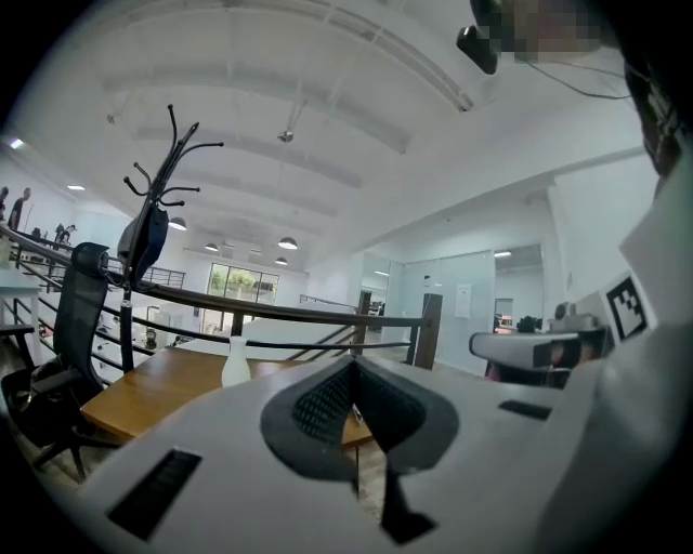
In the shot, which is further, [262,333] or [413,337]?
[262,333]

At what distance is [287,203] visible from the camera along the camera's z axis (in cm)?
417.0

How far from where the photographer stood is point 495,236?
7.650 ft

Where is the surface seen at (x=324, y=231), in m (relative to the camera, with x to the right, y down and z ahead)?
(-0.794, -1.581, 5.547)

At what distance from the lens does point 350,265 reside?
3.871 meters

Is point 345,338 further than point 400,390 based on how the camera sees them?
Yes

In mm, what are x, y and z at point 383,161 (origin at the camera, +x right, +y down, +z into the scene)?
(692, -2162, 2670)

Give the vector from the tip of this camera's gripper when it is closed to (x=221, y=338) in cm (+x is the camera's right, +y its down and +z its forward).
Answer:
(-71.3, 29.6, 64.2)

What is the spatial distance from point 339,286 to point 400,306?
1789 mm

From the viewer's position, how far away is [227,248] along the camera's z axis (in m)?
5.420

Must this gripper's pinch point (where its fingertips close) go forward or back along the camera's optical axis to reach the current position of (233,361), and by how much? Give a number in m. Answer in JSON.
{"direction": "forward", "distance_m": 0.333}

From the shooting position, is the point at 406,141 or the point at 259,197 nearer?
the point at 406,141

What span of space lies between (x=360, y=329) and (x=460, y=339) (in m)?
2.012

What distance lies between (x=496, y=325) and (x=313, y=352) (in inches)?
140.79

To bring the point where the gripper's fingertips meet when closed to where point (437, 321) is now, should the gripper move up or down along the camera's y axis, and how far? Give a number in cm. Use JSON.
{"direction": "down", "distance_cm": 41.4}

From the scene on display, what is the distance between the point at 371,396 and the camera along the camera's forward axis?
8.1 cm

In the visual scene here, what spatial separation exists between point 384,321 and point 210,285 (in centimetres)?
651.7

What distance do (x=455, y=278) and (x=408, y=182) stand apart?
86.64 inches

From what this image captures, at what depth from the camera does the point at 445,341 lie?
2.967 meters

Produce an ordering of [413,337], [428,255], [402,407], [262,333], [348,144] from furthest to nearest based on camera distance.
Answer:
[428,255], [348,144], [262,333], [413,337], [402,407]

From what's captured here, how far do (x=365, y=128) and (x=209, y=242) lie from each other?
6.583 meters

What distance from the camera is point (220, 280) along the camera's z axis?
5140 millimetres

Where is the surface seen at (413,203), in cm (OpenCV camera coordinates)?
(86.7, -95.2, 195.8)

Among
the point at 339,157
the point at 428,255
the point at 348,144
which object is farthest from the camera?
the point at 428,255

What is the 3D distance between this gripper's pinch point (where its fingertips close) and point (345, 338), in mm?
2691

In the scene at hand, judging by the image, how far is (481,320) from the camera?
7.908ft

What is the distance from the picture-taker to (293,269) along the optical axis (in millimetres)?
6204
